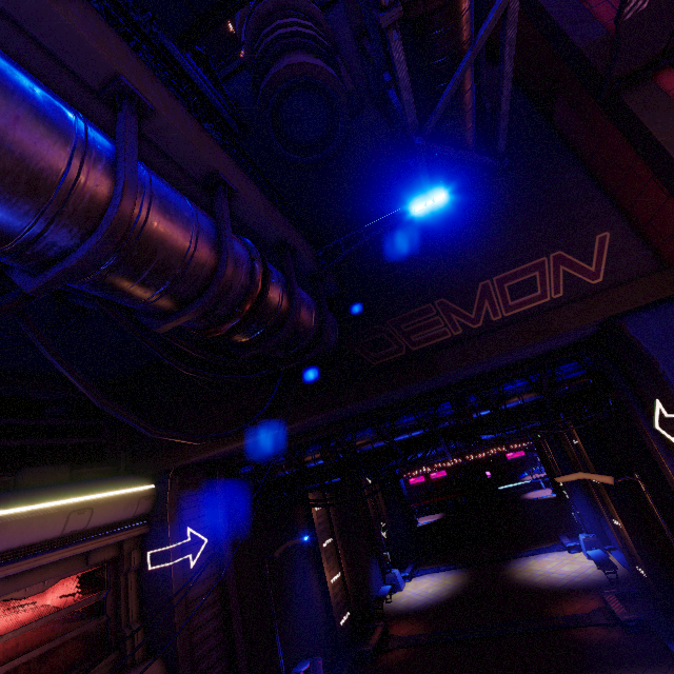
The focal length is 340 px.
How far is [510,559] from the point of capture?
21.2 metres

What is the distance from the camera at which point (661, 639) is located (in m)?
10.8

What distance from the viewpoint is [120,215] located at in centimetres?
325

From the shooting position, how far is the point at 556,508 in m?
29.2

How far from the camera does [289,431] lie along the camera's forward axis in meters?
10.0

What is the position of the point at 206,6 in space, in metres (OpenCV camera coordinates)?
(-3.22, -8.18, 8.35)

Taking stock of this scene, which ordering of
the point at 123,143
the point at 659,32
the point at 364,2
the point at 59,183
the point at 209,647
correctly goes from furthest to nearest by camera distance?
the point at 209,647
the point at 364,2
the point at 659,32
the point at 123,143
the point at 59,183

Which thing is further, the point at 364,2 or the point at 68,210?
the point at 364,2

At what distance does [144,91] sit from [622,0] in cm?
636

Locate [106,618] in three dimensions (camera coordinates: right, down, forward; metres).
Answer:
(-6.14, 7.52, 8.99)

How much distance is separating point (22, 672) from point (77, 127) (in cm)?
1106

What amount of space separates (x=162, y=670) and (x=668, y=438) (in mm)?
13616

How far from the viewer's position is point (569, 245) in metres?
7.48

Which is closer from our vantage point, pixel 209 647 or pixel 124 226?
pixel 124 226

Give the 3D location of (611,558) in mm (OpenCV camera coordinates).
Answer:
(14373, 11615, 17656)

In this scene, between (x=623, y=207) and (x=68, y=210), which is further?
(x=623, y=207)

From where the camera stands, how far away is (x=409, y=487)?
177ft

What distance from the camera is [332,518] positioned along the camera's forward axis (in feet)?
61.7

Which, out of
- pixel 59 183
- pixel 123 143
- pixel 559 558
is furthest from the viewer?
pixel 559 558

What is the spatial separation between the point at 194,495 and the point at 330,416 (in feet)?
19.2

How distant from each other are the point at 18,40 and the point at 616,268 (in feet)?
31.8

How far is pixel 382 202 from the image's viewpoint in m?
9.93

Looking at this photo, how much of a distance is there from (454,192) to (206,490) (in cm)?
1244
